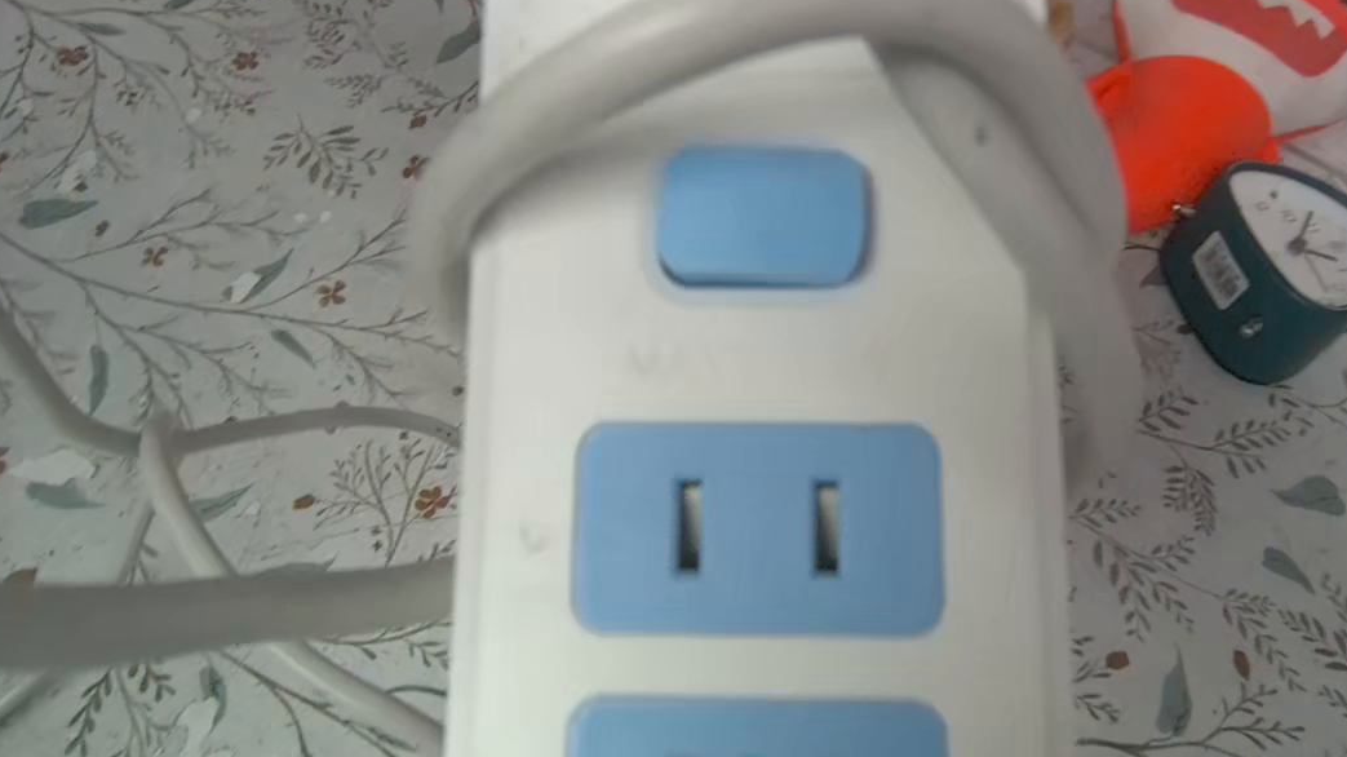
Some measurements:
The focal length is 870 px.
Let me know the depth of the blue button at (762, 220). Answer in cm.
about 7.8 centimeters
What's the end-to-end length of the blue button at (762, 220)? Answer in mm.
about 20 millimeters
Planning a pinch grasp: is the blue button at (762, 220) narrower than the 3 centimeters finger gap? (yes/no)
yes
